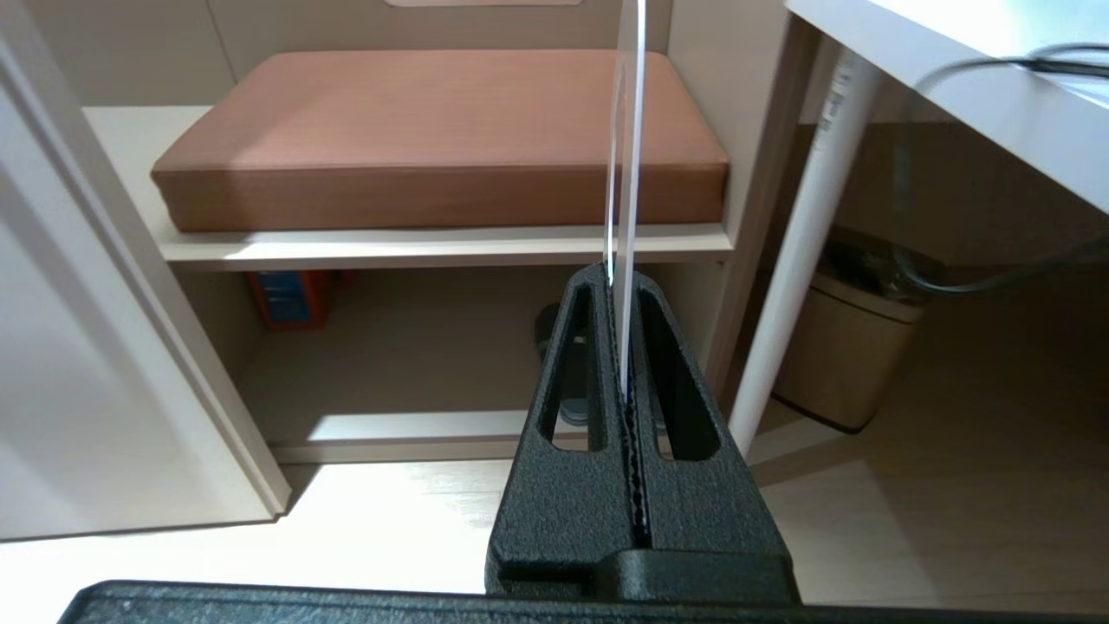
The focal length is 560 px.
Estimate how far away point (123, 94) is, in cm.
103.1
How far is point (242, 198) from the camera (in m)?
0.68
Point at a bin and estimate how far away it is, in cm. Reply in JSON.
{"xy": [853, 346], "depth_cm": 89.7}
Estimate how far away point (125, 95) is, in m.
1.03
